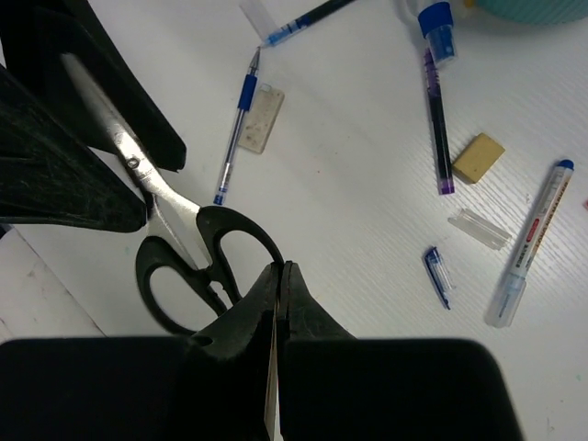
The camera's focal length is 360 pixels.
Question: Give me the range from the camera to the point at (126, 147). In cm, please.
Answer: ~13.2 cm.

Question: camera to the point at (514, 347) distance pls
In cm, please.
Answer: ~27.8 cm.

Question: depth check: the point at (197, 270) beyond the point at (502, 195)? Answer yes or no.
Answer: No.

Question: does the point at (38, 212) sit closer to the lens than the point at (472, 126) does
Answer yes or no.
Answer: Yes.

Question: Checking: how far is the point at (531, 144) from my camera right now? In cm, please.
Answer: ~27.2 cm.

